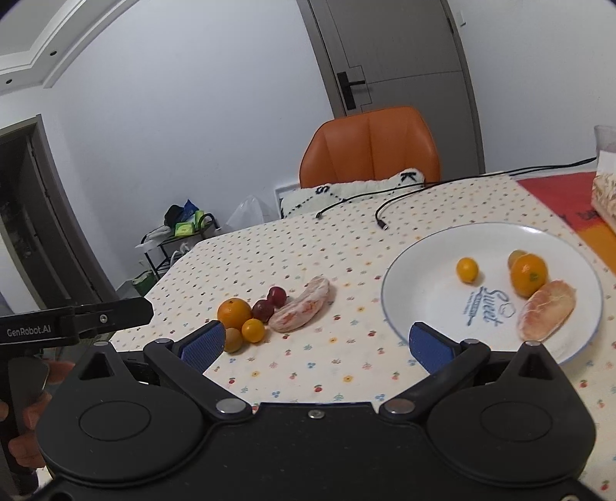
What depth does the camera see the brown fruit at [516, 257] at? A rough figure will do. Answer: around 9 in
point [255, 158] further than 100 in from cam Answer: no
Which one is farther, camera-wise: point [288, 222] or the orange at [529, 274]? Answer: point [288, 222]
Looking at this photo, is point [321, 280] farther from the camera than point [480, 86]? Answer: no
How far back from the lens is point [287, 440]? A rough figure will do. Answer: around 2 in
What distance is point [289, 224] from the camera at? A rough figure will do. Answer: around 23 in
